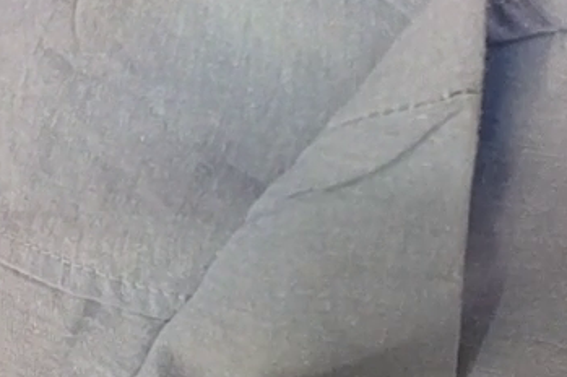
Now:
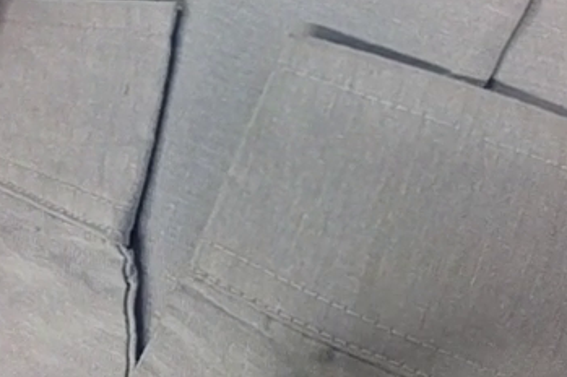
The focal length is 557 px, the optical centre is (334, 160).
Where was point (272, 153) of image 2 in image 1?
out of view
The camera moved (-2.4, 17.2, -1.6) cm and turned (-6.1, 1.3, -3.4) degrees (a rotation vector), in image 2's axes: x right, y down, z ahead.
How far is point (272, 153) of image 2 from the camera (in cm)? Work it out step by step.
Same point in image 1: out of view, so can't triangulate
Depth by eye: about 11.8 cm
